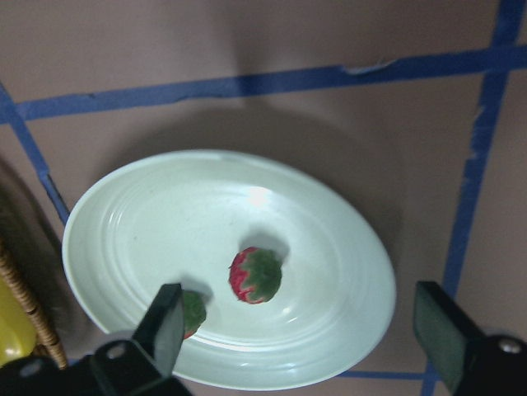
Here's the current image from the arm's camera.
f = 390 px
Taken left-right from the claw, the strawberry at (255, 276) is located 20 millimetres to the left.
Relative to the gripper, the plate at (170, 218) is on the left.
